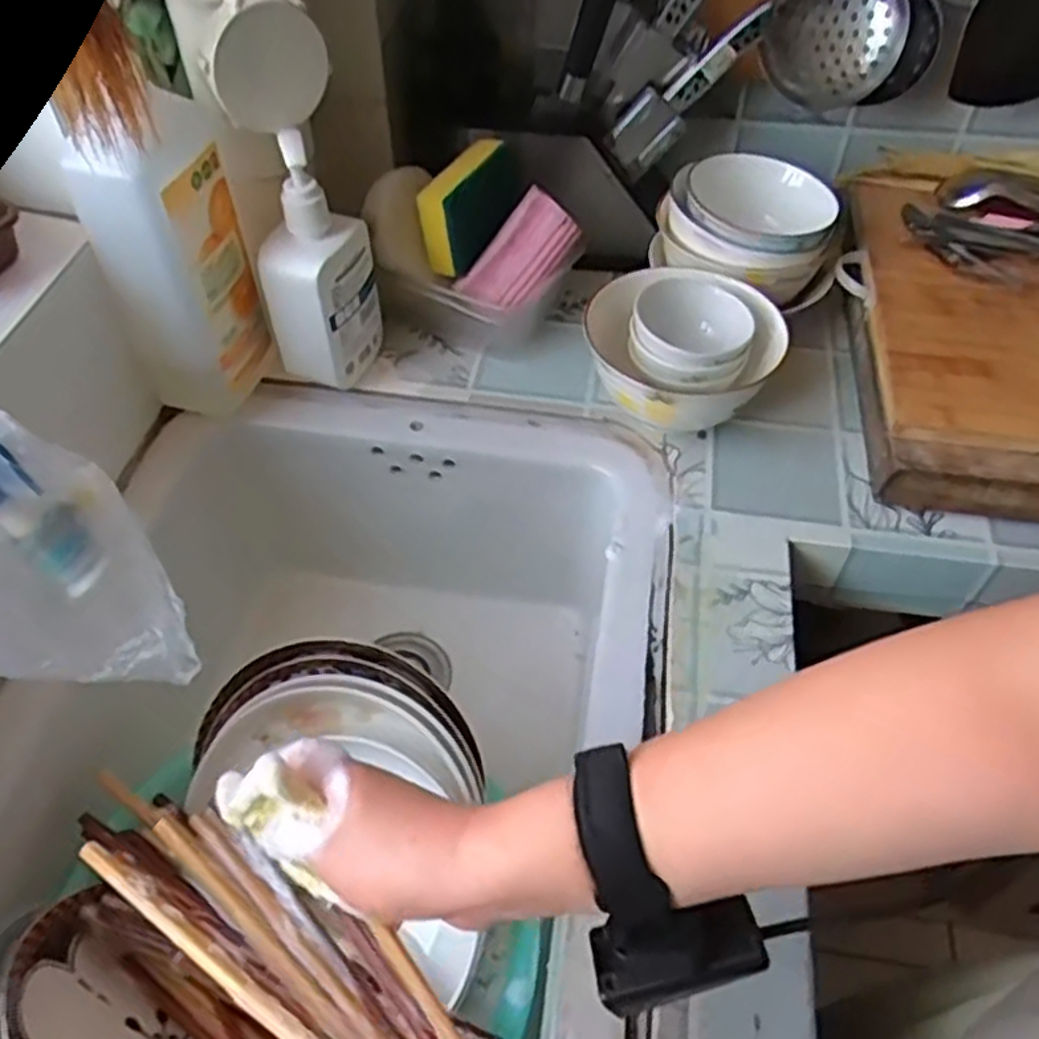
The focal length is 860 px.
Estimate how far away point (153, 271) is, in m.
0.601
